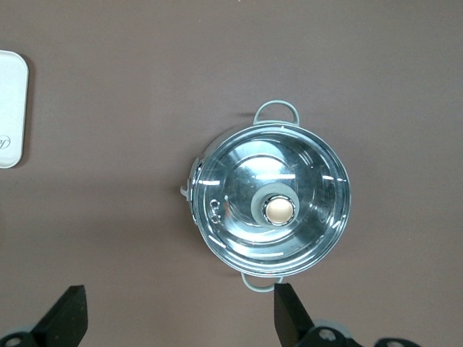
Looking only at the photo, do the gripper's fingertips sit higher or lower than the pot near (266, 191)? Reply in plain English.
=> The gripper's fingertips are lower in the photo.
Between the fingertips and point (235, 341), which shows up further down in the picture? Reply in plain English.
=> Point (235, 341) is further down in the picture.
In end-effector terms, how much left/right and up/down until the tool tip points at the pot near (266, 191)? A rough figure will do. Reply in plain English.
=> Before approaching the pot, the arm must first move 11 cm right and 0 cm up.
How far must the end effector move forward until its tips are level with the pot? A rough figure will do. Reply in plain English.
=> The axial distance from the jaws to the pot is 29 cm.
